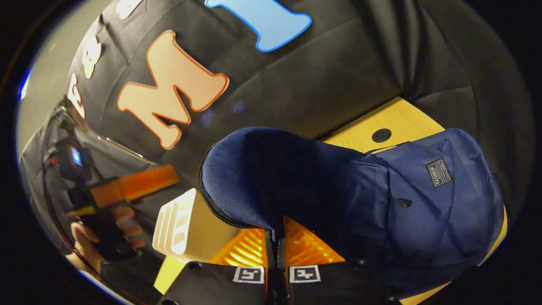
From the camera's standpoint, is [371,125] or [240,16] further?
[371,125]

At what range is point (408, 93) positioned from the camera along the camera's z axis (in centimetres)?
37.5

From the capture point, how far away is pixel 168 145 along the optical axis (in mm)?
571

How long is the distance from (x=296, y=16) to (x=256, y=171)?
404 millimetres

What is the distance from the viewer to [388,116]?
39.1 centimetres

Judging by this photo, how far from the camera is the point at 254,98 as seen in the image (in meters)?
0.442

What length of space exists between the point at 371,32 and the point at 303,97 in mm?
280

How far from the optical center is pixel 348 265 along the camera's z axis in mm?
66

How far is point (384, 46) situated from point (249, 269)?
1.749 ft

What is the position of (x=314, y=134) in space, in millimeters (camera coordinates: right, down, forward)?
(132, -62, 517)

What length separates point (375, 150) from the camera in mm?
345

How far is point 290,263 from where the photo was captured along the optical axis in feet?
0.263

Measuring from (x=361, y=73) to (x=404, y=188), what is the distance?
0.335 metres

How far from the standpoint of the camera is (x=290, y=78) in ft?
1.292

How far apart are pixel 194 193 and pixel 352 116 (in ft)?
1.709

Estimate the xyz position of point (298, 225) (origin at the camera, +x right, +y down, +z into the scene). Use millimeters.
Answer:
(20, 64, 122)

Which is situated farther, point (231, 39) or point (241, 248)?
point (231, 39)

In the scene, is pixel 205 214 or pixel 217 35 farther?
pixel 205 214

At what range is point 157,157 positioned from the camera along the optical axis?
62.5cm

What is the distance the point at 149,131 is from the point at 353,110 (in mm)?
700

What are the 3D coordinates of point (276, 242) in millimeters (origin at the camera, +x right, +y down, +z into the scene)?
(3, 68, 102)
